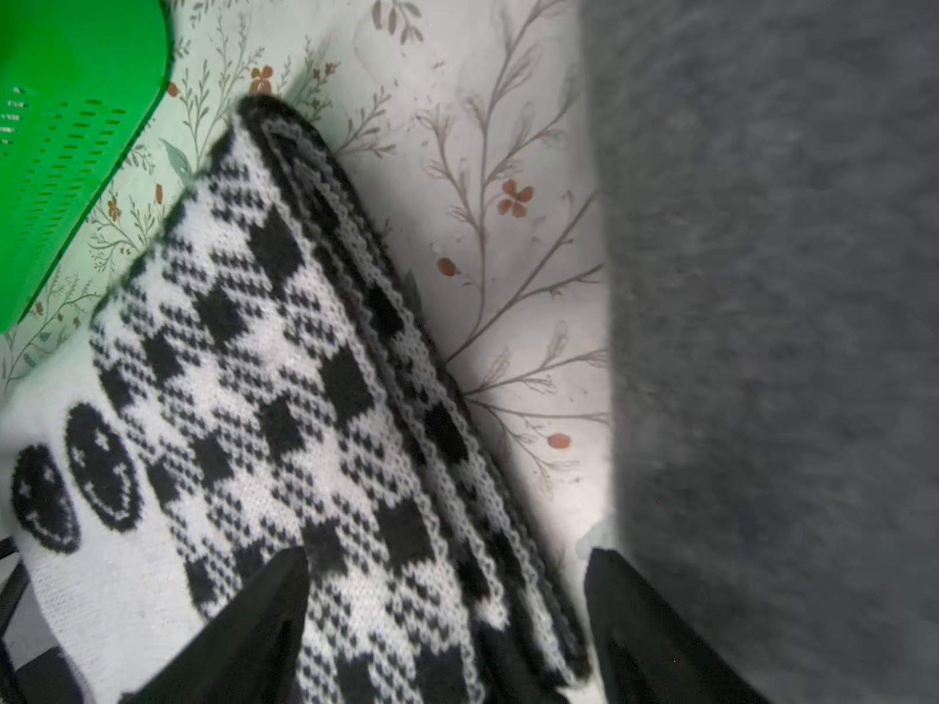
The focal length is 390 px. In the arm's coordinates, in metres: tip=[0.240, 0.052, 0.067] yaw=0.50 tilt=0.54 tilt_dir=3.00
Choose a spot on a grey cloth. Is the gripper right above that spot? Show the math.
Grey cloth: pixel (814, 138)
Where the gripper would land: (525, 467)
Offset right in the picture ≈ 0.063 m
Offset up in the picture ≈ 0.089 m
Picture right, in the arm's axes = (cos(yaw), sin(yaw)) = (cos(0.50), sin(0.50)) = (0.878, 0.479)
Picture up, in the arm's axes = (-sin(yaw), cos(yaw)) = (-0.479, 0.878)
Move = offset right · picture right + offset up · picture up = 0.063 · (0.878, 0.479) + 0.089 · (-0.479, 0.878) = (0.013, 0.108) m
New position = tip + move = (0.240, 0.052) + (0.013, 0.108) = (0.253, 0.160) m
Distance to move = √(0.013² + 0.108²) = 0.109 m
Lined up (within 0.02 m)? 0.109 ≥ 0.02, so no
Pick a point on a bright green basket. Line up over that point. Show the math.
Bright green basket: pixel (35, 81)
Where the gripper would land: (525, 467)
Offset right in the picture ≈ -0.188 m
Offset up in the picture ≈ 0.138 m
Picture right, in the arm's axes = (cos(yaw), sin(yaw)) = (cos(0.50), sin(0.50)) = (0.878, 0.479)
Picture up, in the arm's axes = (-sin(yaw), cos(yaw)) = (-0.479, 0.878)
Move = offset right · picture right + offset up · picture up = -0.188 · (0.878, 0.479) + 0.138 · (-0.479, 0.878) = (-0.231, 0.031) m
New position = tip + move = (0.240, 0.052) + (-0.231, 0.031) = (0.009, 0.083) m
Distance to move = √((-0.231)² + 0.031²) = 0.233 m
Lined up to begin with (within 0.02 m)? 0.233 ≥ 0.02, so no
